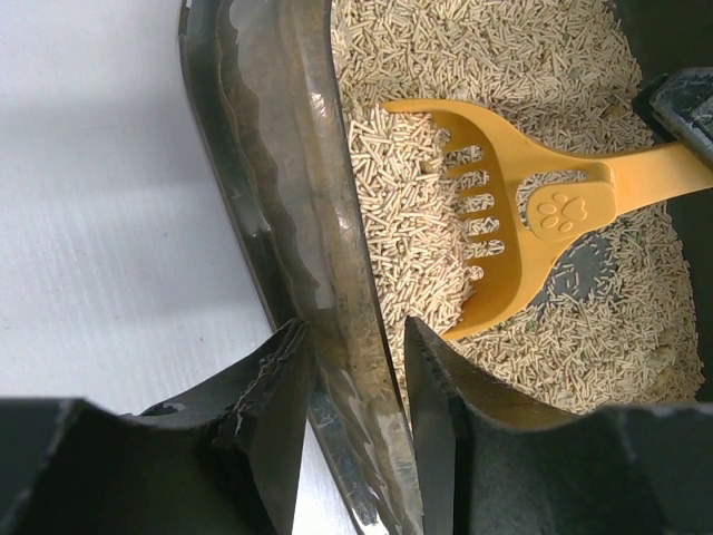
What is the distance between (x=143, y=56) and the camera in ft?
0.59

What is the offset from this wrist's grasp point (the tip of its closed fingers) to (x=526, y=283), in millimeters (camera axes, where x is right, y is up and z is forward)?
(69, 13, 29)

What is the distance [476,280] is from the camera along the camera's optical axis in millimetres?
213

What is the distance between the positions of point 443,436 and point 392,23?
0.588 ft

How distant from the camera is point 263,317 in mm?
212

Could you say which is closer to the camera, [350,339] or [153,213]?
[350,339]

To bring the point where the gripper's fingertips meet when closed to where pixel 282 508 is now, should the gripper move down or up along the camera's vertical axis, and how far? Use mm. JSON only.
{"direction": "down", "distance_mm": 35}

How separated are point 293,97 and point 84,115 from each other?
0.12 m

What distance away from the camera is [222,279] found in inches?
8.00

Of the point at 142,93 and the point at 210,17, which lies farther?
the point at 142,93

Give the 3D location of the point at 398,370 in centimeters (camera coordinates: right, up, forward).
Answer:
(2.0, -4.6, 20.6)

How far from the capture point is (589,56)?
0.23 m

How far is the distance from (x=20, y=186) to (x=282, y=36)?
0.14 m

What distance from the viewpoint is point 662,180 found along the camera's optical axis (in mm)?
149

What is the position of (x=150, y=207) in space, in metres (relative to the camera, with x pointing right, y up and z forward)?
(-0.090, 0.028, 0.190)

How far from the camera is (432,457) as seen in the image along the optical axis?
0.292ft

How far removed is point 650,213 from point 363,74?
0.19 metres

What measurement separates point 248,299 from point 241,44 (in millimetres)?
120

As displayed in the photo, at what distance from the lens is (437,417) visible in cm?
8.4

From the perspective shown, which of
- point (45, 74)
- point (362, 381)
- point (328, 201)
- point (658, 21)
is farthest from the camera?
point (658, 21)

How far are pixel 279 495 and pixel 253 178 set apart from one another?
0.09m

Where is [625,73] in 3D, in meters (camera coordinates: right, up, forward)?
(0.150, 0.111, 0.241)

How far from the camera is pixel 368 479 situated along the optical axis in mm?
160

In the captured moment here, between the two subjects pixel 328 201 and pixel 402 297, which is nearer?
pixel 328 201

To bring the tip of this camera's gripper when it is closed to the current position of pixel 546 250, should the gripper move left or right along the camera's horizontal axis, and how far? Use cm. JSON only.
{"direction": "right", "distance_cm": 7.3}

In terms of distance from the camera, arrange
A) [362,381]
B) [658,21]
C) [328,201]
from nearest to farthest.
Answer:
[328,201] < [362,381] < [658,21]

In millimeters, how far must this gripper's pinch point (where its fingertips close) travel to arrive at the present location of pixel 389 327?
61
